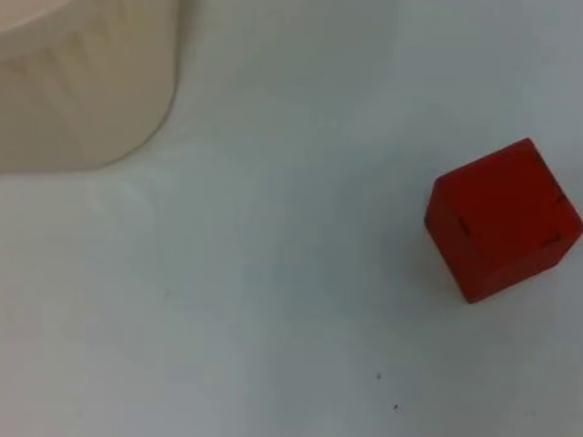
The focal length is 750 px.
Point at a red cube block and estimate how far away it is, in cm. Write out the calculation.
Position in the image: (501, 219)
Opposite edges: (438, 250), (561, 188)
Apparent size = sqrt((561 - 438)**2 + (250 - 188)**2) = 138 px
Real size ~ 6.7 cm
Distance = focal length * real size / apparent size = 750 * 6.7 / 138 = 36.4 cm
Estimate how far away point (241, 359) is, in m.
0.37
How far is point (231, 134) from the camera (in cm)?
40.8
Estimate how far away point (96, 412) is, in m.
0.36
